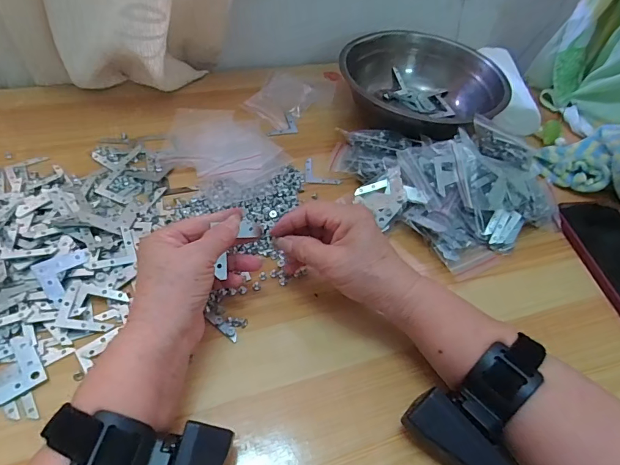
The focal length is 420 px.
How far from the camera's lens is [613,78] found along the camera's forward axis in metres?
0.535

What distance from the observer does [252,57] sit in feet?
2.081

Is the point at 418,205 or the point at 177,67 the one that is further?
the point at 177,67

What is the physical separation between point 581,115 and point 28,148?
724mm

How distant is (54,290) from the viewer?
34.3 cm

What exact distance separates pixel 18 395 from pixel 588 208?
59.1 centimetres

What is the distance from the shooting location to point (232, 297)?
0.368 meters

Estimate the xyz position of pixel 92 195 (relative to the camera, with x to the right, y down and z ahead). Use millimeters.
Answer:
(-222, -38, 425)

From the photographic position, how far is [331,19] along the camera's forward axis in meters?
0.635

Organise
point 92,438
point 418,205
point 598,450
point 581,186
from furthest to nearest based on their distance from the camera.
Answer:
point 581,186, point 418,205, point 598,450, point 92,438

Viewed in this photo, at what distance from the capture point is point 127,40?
44.9 cm

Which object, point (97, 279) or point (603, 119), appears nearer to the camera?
point (97, 279)

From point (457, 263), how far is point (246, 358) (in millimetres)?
218

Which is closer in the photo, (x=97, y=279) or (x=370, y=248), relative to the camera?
(x=370, y=248)

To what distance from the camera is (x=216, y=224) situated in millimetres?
332

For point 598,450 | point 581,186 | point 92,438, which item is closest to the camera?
point 92,438

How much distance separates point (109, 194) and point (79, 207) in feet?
0.111

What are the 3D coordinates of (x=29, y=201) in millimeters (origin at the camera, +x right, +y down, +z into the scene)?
(-274, -30, 406)

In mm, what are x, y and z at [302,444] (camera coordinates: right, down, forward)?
(-5, 150, 296)

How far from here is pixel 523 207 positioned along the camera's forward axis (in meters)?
0.434

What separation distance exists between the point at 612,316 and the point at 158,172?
48.0 cm

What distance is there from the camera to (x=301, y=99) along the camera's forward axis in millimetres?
572

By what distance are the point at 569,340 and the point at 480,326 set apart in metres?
0.163
